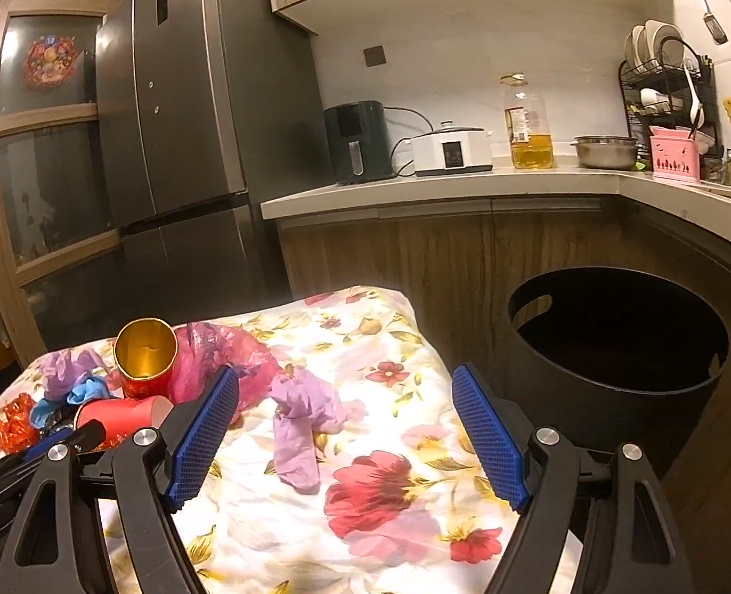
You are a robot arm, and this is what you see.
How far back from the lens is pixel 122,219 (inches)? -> Approximately 39.8 inches.
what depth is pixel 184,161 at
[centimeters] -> I'd say 80.1 centimeters.
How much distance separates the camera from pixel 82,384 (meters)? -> It's roughly 0.218 meters from the lens.
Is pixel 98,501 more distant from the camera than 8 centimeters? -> Yes.
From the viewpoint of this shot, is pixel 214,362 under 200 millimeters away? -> No.
